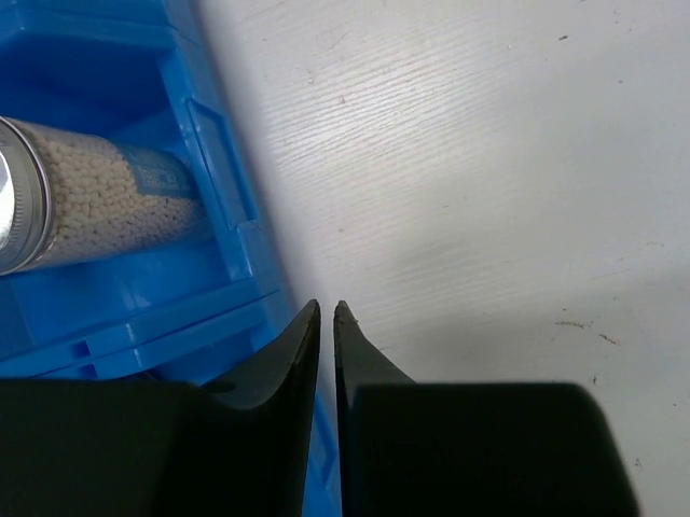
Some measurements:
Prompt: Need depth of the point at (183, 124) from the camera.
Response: 8.8 in

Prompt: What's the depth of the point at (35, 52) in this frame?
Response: 7.4 in

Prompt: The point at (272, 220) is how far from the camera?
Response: 10.9 in

